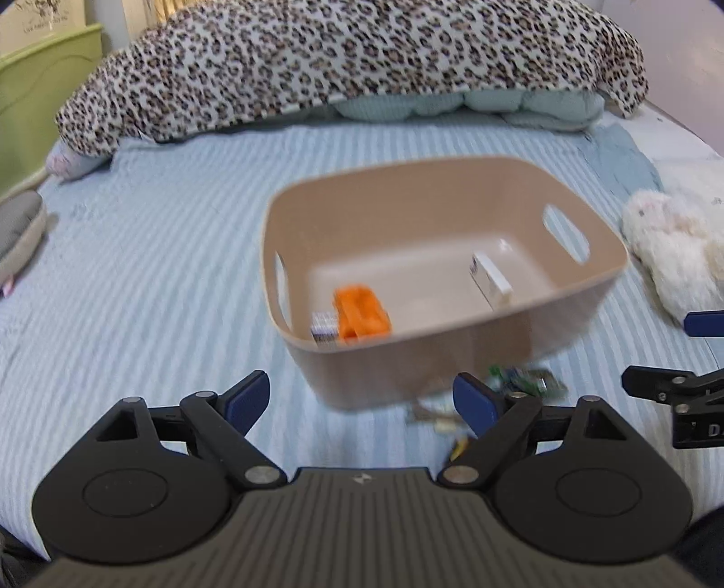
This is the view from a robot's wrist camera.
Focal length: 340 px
**Question:** Between the tan plastic bin near [453, 348] and the surface at [369, 148], what's closest to the camera?
**Answer:** The tan plastic bin near [453, 348]

**Question:** Depth of the small printed box near [324, 328] from the viewer?
**Answer:** Roughly 28.5 cm

**Question:** Is it the leopard-print blanket near [353, 59] or the orange block near [362, 312] that's closer to the camera?
**Answer:** The orange block

**Question:** Give the 3D distance separating the tan plastic bin near [453, 348] and the small printed box near [324, 328].
**Answer:** Roughly 11.6 cm

**Question:** What's the z-distance of the surface at [518, 142] from the camera?
**Answer:** Roughly 60.4 cm

**Question:** What is the direct line distance between the orange block near [362, 312] and the white box near [491, 281]?
**Answer:** Roughly 15.2 cm

**Question:** depth from camera for the white box near [491, 281]
**Answer:** Roughly 33.7 cm

